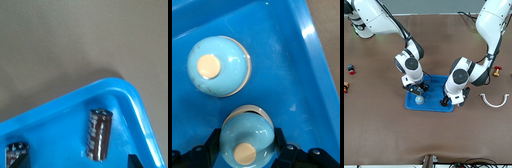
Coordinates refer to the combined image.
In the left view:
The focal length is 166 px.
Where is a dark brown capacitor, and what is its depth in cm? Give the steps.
Location: (98, 134)
Endpoints: (95, 160), (101, 109)
Apparent size = sqrt((101 - 95)**2 + (160 - 109)**2) = 51 px
Actual size ~ 6.3 cm
Depth = focal length * actual size / apparent size = 166 * 6.3 / 51 = 20.5 cm
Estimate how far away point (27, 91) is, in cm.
21.6
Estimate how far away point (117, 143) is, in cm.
23.2
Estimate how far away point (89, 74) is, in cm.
21.3
